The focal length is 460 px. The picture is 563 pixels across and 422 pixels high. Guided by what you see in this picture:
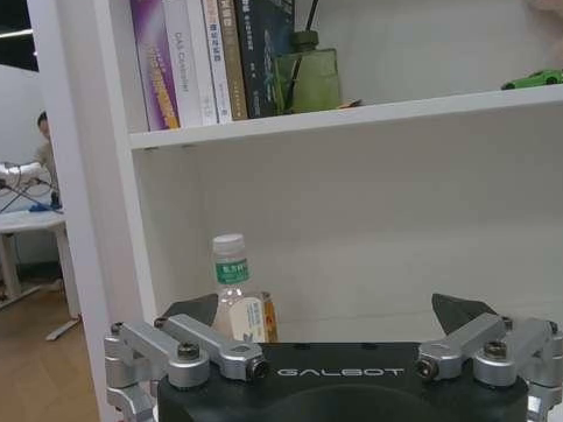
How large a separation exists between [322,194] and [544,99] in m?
0.377

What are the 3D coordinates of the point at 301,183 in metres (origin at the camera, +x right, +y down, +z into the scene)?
(0.034, -0.047, 0.778)

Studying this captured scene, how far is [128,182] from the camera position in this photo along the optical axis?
0.564 metres

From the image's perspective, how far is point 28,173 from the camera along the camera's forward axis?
2.851 metres

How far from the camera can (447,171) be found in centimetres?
74.1

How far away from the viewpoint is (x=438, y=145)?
0.736 m

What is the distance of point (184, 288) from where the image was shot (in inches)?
27.17

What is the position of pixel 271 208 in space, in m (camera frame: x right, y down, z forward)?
(-0.017, -0.005, 0.793)

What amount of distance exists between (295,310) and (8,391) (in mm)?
2174

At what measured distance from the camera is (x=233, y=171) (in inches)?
31.17

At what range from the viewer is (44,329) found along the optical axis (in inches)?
123.73

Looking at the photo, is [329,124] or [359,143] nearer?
[329,124]

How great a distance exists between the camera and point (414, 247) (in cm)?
76.9

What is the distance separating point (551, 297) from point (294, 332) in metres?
0.436

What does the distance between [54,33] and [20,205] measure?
3474 millimetres

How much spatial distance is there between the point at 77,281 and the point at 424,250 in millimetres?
627

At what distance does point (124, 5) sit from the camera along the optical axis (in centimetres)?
57.3

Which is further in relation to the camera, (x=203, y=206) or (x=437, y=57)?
(x=203, y=206)

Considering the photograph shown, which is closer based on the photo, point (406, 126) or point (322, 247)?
point (406, 126)

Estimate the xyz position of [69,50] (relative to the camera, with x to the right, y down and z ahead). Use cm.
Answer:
(-36.9, -28.0, 80.6)

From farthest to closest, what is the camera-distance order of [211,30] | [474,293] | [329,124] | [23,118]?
[23,118], [474,293], [211,30], [329,124]

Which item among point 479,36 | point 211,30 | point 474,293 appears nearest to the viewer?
point 211,30

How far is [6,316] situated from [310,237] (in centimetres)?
350.4
